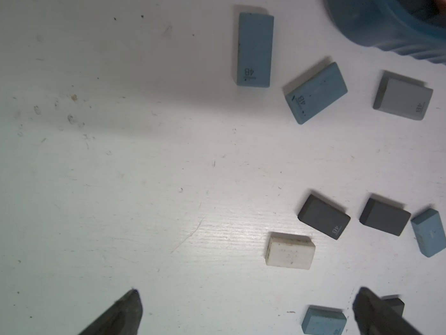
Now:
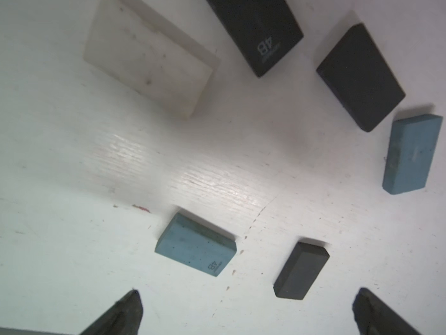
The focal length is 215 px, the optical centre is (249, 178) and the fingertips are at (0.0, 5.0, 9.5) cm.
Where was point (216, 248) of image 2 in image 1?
[335, 321]
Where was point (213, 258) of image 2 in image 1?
[335, 328]
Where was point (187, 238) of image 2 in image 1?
[319, 321]
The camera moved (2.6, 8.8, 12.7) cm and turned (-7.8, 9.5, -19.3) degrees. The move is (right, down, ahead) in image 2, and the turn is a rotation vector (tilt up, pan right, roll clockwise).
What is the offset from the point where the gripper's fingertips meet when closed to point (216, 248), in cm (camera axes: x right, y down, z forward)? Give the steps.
In image 1: (335, 321)
Lens distortion: small, but non-square pixels can throw off triangulation
Depth by eye ≈ 13.4 cm
Right of the camera ≈ -2.0 cm
Down from the camera ≈ 4.1 cm
From the fingertips = (right, down, depth) - fingertips = (-2.0, 4.1, 13.4) - (0.0, 5.0, 9.5) = (-2.0, -0.9, 3.9) cm
Between the fingers? no
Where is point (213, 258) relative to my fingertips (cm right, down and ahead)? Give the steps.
In image 1: (335, 328)
Lens distortion: small, but non-square pixels can throw off triangulation
Depth by eye ≈ 13.7 cm
Right of the camera ≈ -2.3 cm
Down from the camera ≈ 4.7 cm
From the fingertips = (right, down, depth) - fingertips = (-2.3, 4.7, 13.7) - (0.0, 5.0, 9.5) = (-2.3, -0.3, 4.2) cm
Between the fingers? no
